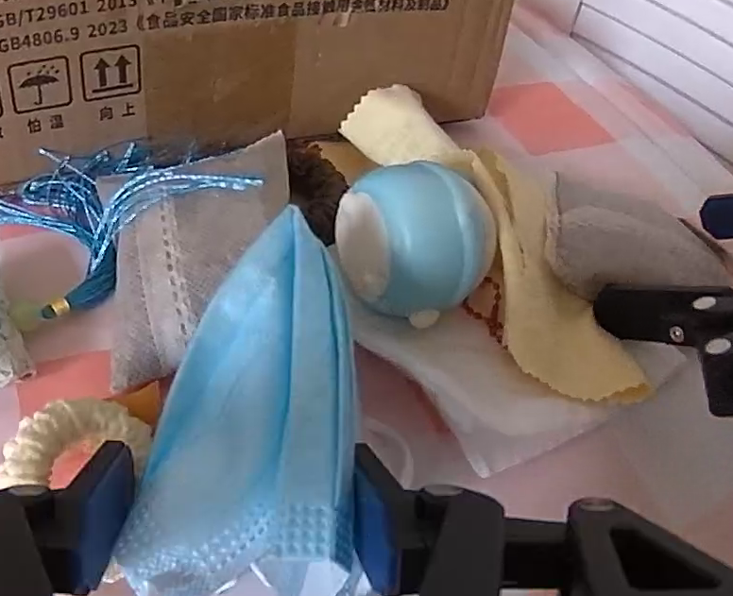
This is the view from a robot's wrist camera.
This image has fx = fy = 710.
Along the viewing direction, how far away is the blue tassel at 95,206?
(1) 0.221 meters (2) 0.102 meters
(1)
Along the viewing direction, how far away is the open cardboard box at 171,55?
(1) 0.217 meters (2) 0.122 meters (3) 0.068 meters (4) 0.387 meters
(1)
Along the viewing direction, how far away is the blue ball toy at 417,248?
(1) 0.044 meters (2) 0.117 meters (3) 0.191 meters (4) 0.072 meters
(3)
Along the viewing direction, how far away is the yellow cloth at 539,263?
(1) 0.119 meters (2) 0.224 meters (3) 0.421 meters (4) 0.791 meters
(2)
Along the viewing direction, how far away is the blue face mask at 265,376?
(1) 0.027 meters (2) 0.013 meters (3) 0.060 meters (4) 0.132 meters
(4)
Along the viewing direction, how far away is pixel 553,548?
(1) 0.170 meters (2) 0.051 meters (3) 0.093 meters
(3)
